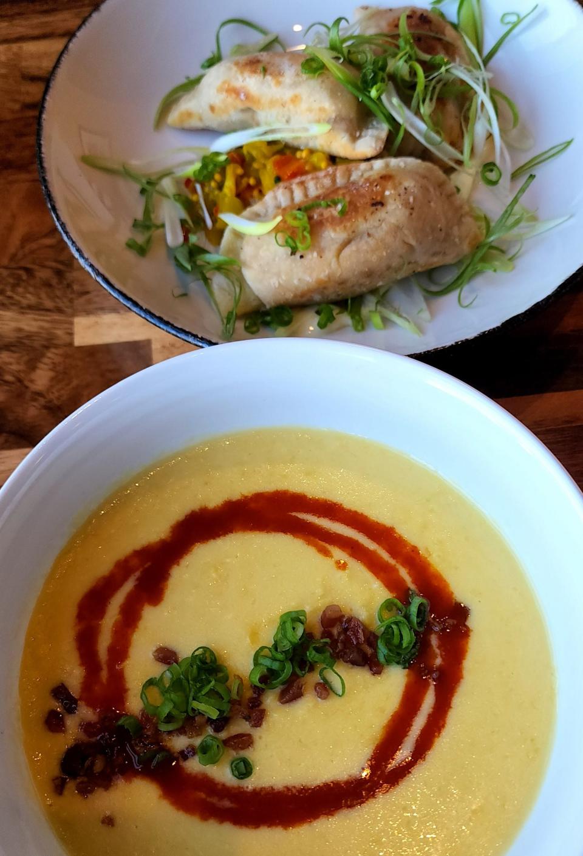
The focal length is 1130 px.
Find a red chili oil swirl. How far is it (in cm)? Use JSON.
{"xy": [323, 538], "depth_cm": 31.1}
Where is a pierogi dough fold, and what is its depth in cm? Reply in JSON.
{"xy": [357, 240], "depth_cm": 36.1}
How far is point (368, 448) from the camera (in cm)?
32.2
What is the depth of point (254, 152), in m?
0.395
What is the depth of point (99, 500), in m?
0.317
